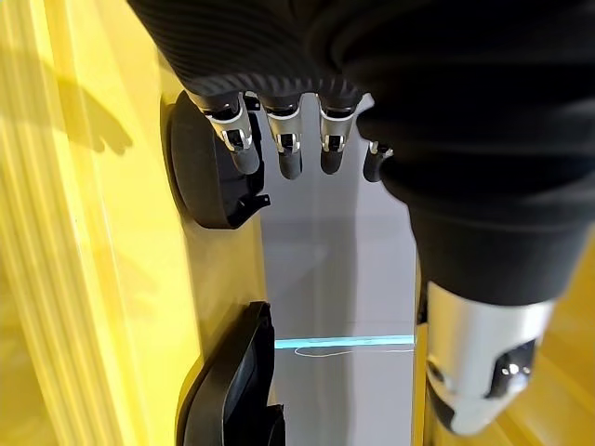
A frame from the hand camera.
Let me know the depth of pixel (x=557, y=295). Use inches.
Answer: 2 inches
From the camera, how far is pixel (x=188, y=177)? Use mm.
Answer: 262 millimetres
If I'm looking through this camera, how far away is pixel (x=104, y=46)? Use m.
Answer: 0.18 metres
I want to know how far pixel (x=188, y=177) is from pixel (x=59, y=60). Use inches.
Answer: 5 inches
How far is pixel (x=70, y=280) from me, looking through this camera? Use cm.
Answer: 17 centimetres
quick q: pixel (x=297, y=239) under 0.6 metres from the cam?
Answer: no
